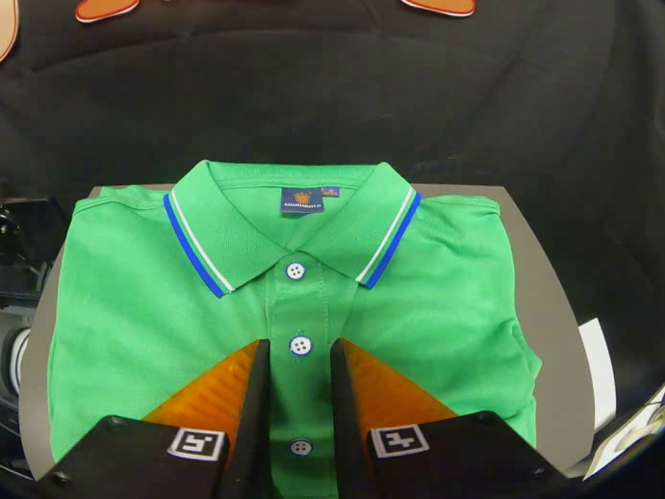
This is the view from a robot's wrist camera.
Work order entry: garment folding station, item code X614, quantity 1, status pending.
camera to the folded green polo shirt @ (138, 319) distance pls
Tell me briefly.
Roughly 0.152 metres.
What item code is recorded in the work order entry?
X614
Estimate how far point (231, 227) lies from the folded green polo shirt @ (138, 319) in the physical scene. Tell me briefly.
Around 0.088 metres, point to point.
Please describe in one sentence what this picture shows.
A green polo shirt with blue and white stripes on its collar lies folded on a flat greyish board, with the two fingers of a gripper extending over it from the bottom of the view.
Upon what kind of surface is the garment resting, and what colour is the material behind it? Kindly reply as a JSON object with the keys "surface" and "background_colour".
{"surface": "flat greyish board", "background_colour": "black"}
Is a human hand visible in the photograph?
No, none is visible.
